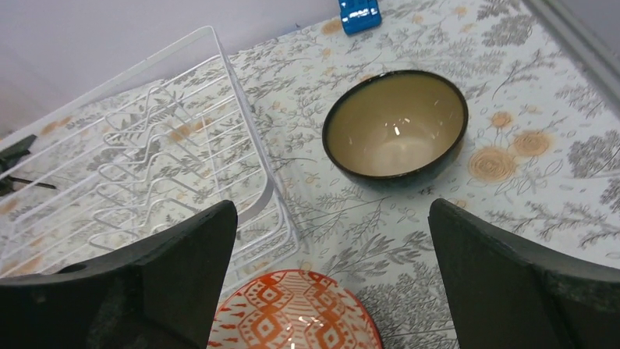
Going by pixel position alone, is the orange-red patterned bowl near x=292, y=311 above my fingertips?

No

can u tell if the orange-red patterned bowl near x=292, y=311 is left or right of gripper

Left

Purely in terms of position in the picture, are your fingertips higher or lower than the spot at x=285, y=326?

Higher

